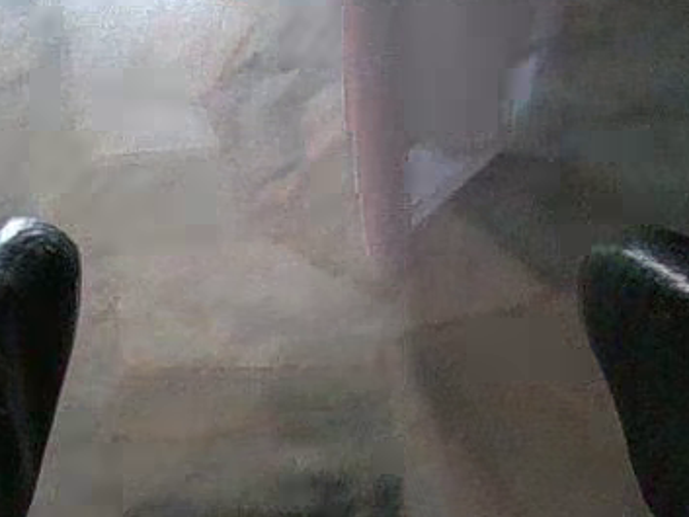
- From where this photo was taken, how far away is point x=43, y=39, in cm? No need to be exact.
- 99 centimeters
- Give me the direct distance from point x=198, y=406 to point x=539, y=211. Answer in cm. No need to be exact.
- 41 centimeters
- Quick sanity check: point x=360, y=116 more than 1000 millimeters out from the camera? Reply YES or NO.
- NO
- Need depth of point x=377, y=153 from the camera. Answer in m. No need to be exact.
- 0.61 meters
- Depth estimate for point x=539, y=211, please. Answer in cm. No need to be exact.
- 85 centimeters
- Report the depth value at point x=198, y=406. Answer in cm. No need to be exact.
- 75 centimeters
